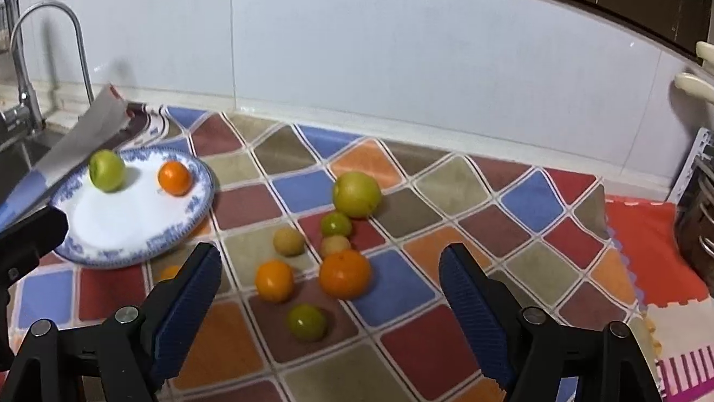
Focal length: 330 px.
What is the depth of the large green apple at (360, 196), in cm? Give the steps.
Real size ≈ 5.0 cm
Edges: (334, 183), (379, 206)
Size in the image = √((379 - 334)² + (206 - 183)²) = 51 px
Distance = focal length · real size / size in the image = 330 · 5.0 / 51 = 32.4 cm
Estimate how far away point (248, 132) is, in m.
0.446
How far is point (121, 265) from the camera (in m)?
0.244
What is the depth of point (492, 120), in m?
0.385
